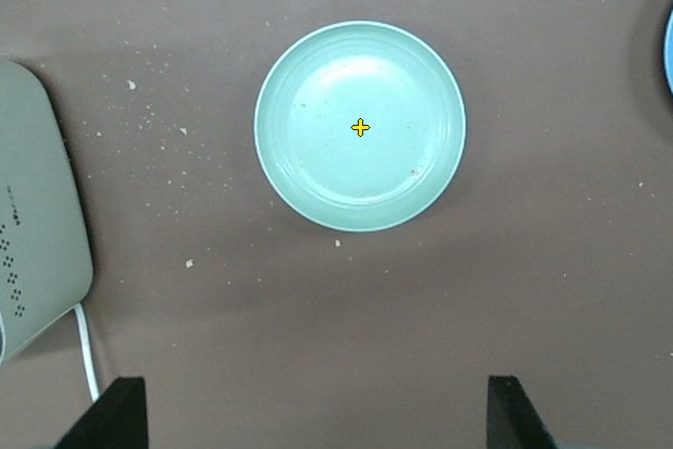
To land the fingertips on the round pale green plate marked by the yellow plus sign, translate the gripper 14mm to the right, 68mm up and 402mm forward.
